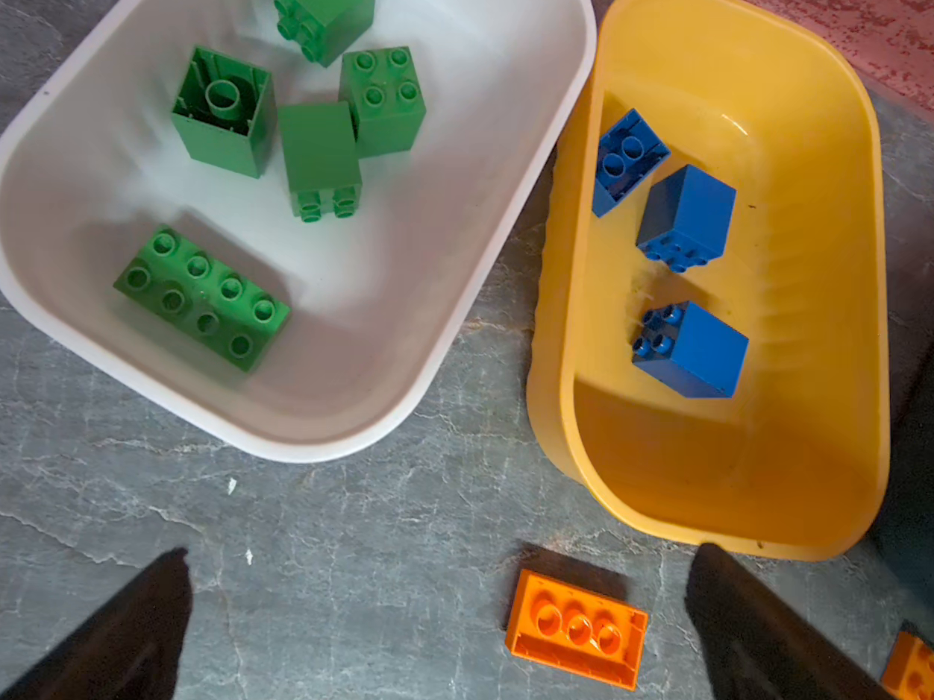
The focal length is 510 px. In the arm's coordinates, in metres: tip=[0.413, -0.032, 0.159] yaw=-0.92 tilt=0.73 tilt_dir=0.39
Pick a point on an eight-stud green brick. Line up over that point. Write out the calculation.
Eight-stud green brick: at (174, 278)
Going straight down, the gripper lands at: (361, 482)
Gap right in the image ≈ -0.082 m
Gap up in the image ≈ 0.080 m
Image right, in the arm's axes = (cos(yaw), sin(yaw)) = (cos(-0.92), sin(-0.92)) = (0.606, -0.796)
Image up, in the arm's axes = (-sin(yaw), cos(yaw)) = (0.796, 0.606)
Move = gap right × image right + gap up × image up = -0.082 × (0.606, -0.796) + 0.080 × (0.796, 0.606) = (0.014, 0.114) m
Goal = tip + move = (0.413, -0.032) + (0.014, 0.114) = (0.427, 0.082) m
Distance to move = √(0.014² + 0.114²) = 0.115 m
Lined up already (within 0.02 m)? 0.115 ≥ 0.02, so no
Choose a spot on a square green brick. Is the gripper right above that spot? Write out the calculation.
Square green brick: at (383, 95)
Going straight down, the gripper lands at: (361, 482)
Gap right in the image ≈ -0.001 m
Gap up in the image ≈ 0.158 m
Image right, in the arm's axes = (cos(yaw), sin(yaw)) = (cos(-0.92), sin(-0.92)) = (0.606, -0.796)
Image up, in the arm's axes = (-sin(yaw), cos(yaw)) = (0.796, 0.606)
Move = gap right × image right + gap up × image up = -0.001 × (0.606, -0.796) + 0.158 × (0.796, 0.606) = (0.125, 0.097) m
Goal = tip + move = (0.413, -0.032) + (0.125, 0.097) = (0.538, 0.065) m
Distance to move = √(0.125² + 0.097²) = 0.158 m
Lined up (within 0.02 m)? 0.158 ≥ 0.02, so no
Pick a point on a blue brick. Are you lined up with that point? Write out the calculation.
Blue brick: at (691, 350)
Going straight down, the gripper lands at: (361, 482)
Gap right in the image ≈ 0.157 m
Gap up in the image ≈ 0.058 m
Image right, in the arm's axes = (cos(yaw), sin(yaw)) = (cos(-0.92), sin(-0.92)) = (0.606, -0.796)
Image up, in the arm's axes = (-sin(yaw), cos(yaw)) = (0.796, 0.606)
Move = gap right × image right + gap up × image up = 0.157 × (0.606, -0.796) + 0.058 × (0.796, 0.606) = (0.141, -0.090) m
Goal = tip + move = (0.413, -0.032) + (0.141, -0.090) = (0.554, -0.122) m
Distance to move = √(0.141² + (-0.090)²) = 0.167 m
Lined up (within 0.02 m)? 0.167 ≥ 0.02, so no
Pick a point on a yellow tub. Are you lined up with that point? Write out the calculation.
Yellow tub: at (761, 470)
Going straight down, the gripper lands at: (361, 482)
Gap right in the image ≈ 0.211 m
Gap up in the image ≈ 0.001 m
Image right, in the arm's axes = (cos(yaw), sin(yaw)) = (cos(-0.92), sin(-0.92)) = (0.606, -0.796)
Image up, in the arm's axes = (-sin(yaw), cos(yaw)) = (0.796, 0.606)
Move = gap right × image right + gap up × image up = 0.211 × (0.606, -0.796) + 0.001 × (0.796, 0.606) = (0.129, -0.167) m
Goal = tip + move = (0.413, -0.032) + (0.129, -0.167) = (0.542, -0.199) m
Distance to move = √(0.129² + (-0.167)²) = 0.211 m
Lined up (within 0.02 m)? 0.211 ≥ 0.02, so no
